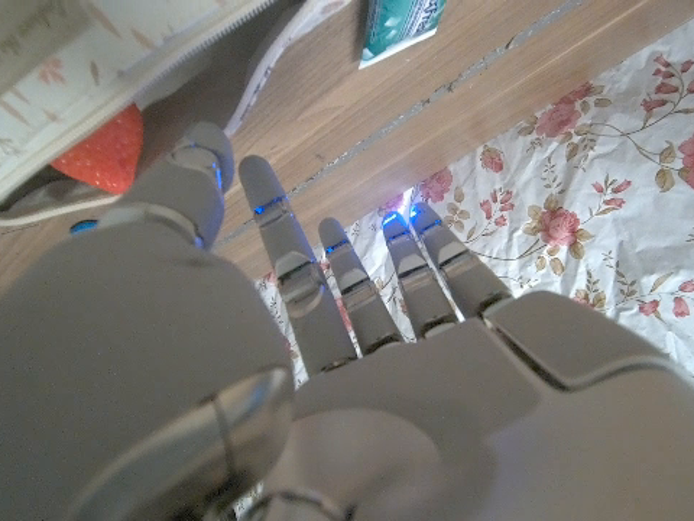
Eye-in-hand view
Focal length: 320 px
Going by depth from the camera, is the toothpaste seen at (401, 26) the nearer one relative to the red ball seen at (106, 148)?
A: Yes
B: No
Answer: B
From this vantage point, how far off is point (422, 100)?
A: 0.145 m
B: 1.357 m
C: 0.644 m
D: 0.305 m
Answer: D
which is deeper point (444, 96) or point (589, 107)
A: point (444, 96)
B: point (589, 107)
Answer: B
